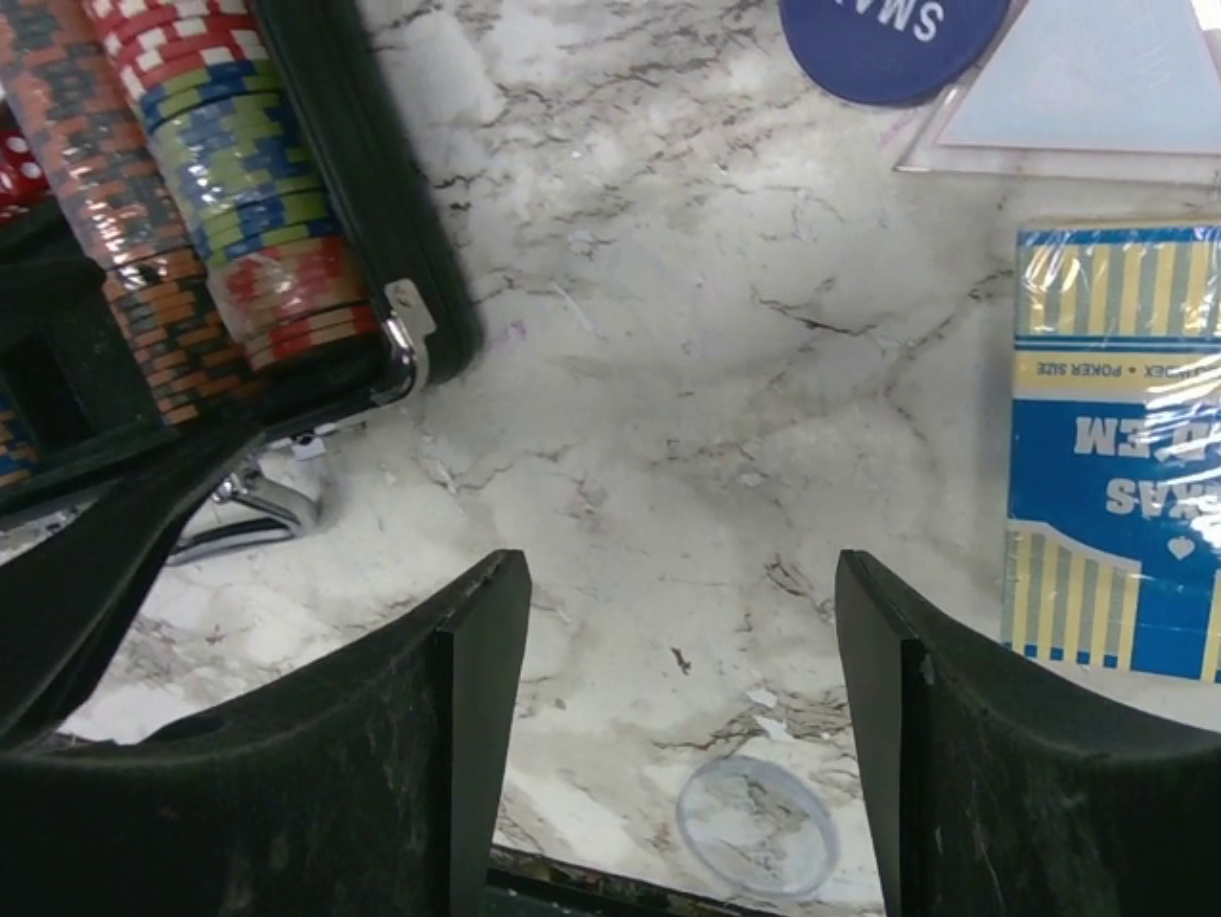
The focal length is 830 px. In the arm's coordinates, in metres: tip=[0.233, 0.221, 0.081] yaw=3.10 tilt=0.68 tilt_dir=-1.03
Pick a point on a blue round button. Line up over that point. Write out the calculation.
Blue round button: pixel (881, 48)
Spot straight below the gripper: (806, 461)
Gap right in the picture: about 0.017 m
Gap up in the picture: about 0.091 m
Picture right, in the arm's axes = (cos(yaw), sin(yaw)) = (cos(3.10), sin(3.10)) = (-0.999, 0.042)
Picture up, in the arm's axes = (-sin(yaw), cos(yaw)) = (-0.042, -0.999)
Move = gap right * picture right + gap up * picture up = 0.017 * (-0.999, 0.042) + 0.091 * (-0.042, -0.999) = (-0.021, -0.090) m
Goal = tip + move = (0.233, 0.221) + (-0.021, -0.090) = (0.212, 0.131) m
Length of the move = sqrt((-0.021)^2 + (-0.090)^2) = 0.092 m
Lined up to begin with (within 0.02 m)? 0.092 >= 0.02, so no
